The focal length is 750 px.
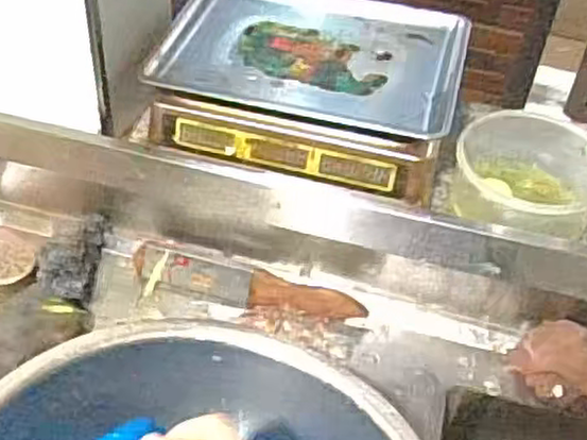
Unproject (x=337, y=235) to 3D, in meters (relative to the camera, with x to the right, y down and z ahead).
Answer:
(0.047, 0.017, 0.820)

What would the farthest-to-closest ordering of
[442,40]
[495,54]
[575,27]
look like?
1. [575,27]
2. [495,54]
3. [442,40]

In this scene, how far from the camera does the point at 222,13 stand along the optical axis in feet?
3.001

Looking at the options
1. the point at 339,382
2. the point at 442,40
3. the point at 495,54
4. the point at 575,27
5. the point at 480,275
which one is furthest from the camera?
the point at 575,27

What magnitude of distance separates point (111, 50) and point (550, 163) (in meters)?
0.509

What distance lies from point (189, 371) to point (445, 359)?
0.311 m

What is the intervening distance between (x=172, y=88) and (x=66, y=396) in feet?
1.200

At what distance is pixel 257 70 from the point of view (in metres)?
0.848

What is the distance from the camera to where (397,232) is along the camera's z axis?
31.31 inches

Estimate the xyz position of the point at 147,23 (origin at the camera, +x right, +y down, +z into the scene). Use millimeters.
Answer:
(-174, -233, 883)

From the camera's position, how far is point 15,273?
0.803 meters

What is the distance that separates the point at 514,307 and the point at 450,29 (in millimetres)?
333

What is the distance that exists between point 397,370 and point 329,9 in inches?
17.99

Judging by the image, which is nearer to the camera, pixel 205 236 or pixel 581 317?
pixel 581 317

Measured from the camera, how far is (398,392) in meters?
0.776

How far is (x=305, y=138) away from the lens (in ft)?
2.702

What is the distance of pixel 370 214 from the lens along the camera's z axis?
0.804 meters

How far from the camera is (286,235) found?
91.6 centimetres

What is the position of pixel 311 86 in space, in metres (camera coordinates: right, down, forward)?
(0.020, -0.148, 0.839)

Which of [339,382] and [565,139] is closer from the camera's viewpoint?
[339,382]

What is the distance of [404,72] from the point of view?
0.846m

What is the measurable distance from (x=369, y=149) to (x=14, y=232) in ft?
1.422

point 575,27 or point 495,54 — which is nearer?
point 495,54
